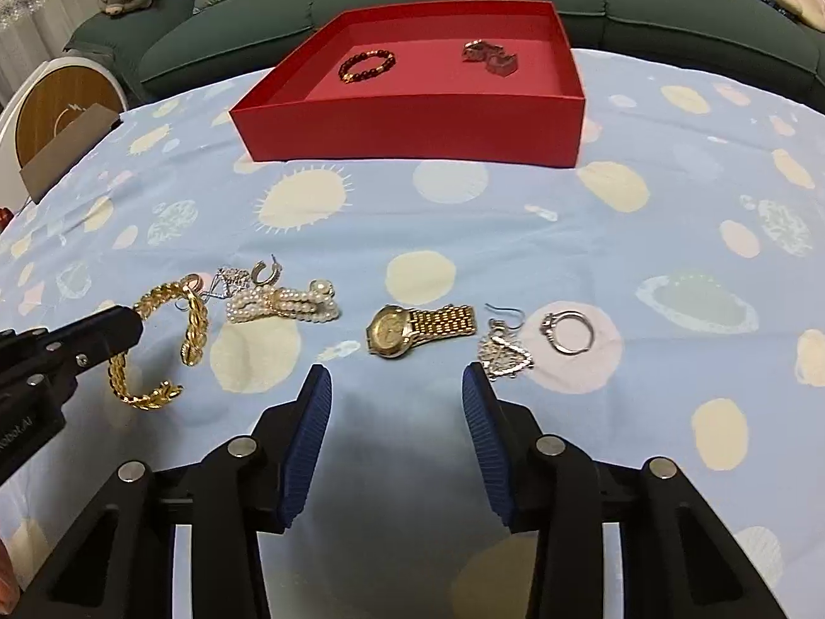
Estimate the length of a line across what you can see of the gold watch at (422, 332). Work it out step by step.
Physical size ≈ 4.8 cm
Edge pixels: (366, 332), (475, 332)
Apparent size = 475 − 366 = 109 px
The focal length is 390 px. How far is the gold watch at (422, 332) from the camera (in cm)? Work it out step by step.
Depth = focal length × physical size / apparent size = 390 × 4.8 / 109 = 17.2 cm
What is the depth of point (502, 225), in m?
0.20
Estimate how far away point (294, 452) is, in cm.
7.7
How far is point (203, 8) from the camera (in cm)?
110.0
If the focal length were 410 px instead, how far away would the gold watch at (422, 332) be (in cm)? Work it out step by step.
Depth = focal length × physical size / apparent size = 410 × 4.8 / 109 = 18.1 cm
